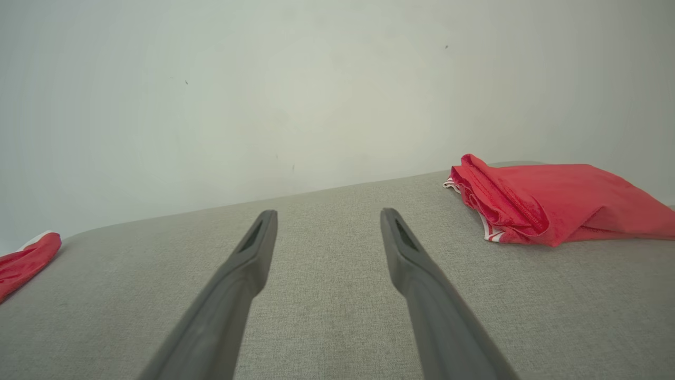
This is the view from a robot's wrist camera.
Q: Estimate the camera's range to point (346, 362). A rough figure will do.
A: ~19 centimeters
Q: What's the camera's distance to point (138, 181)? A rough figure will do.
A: ~69 centimeters
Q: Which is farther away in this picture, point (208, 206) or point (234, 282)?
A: Point (208, 206)
